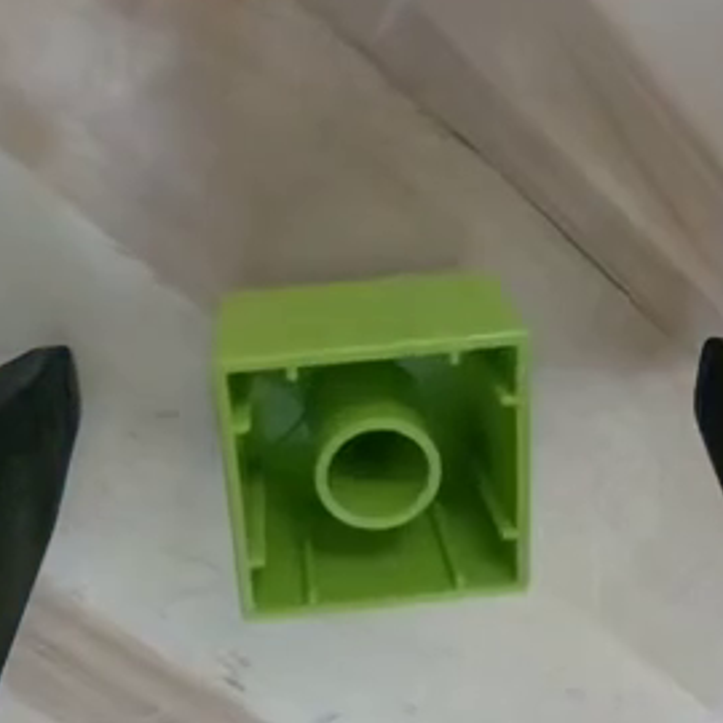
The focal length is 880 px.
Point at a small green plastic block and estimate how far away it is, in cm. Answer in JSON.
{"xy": [368, 368], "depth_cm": 9.7}
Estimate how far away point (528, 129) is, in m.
0.105
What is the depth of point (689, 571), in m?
0.126
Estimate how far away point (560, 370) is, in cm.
11.5
